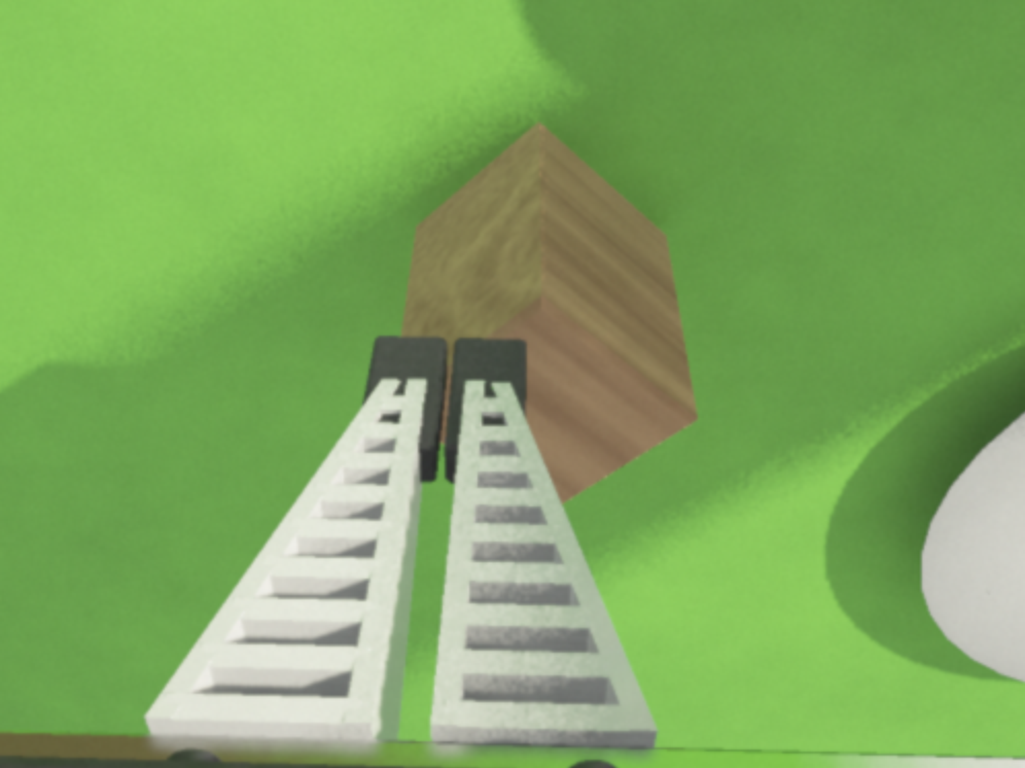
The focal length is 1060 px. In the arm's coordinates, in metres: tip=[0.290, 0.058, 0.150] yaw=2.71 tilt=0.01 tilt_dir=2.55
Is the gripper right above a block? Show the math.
Block: at (567, 299)
Going straight down, the gripper lands at: (469, 142)
Error right in the image ~ 0.017 m
Error up in the image ~ 0.001 m
Image right, in the arm's axes = (cos(yaw), sin(yaw)) = (cos(2.71), sin(2.71)) = (-0.908, 0.418)
Image up, in the arm's axes = (-sin(yaw), cos(yaw)) = (-0.418, -0.908)
Move = error right * image right + error up * image up = 0.017 * (-0.908, 0.418) + 0.001 * (-0.418, -0.908) = (-0.016, 0.006) m
Goal = tip + move = (0.290, 0.058) + (-0.016, 0.006) = (0.274, 0.064) m
Distance to move = sqrt((-0.016)**2 + 0.006**2) = 0.017 m
Lined up (within 0.02 m)? 0.017 < 0.02, so yes
